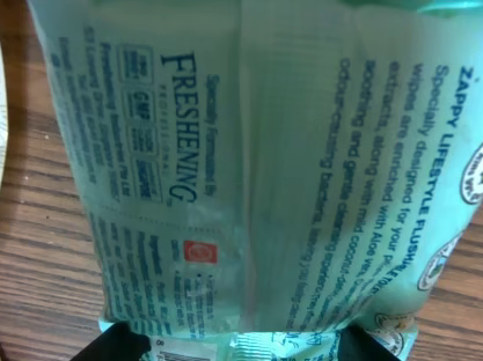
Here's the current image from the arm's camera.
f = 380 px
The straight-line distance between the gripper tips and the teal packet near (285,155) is 5.4 cm.
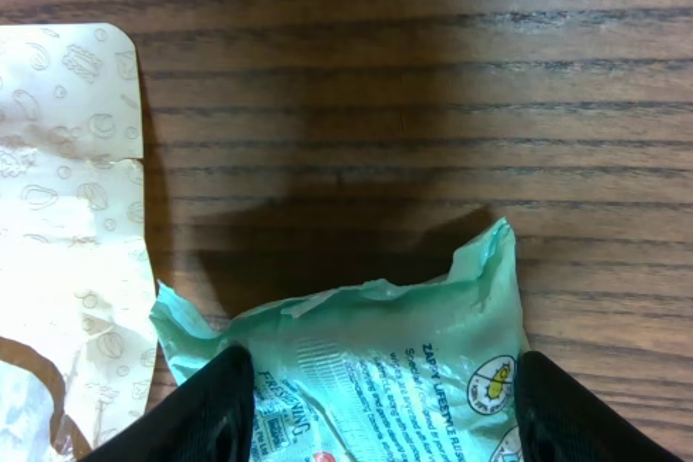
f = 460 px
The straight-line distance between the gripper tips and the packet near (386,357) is 0.8 cm.
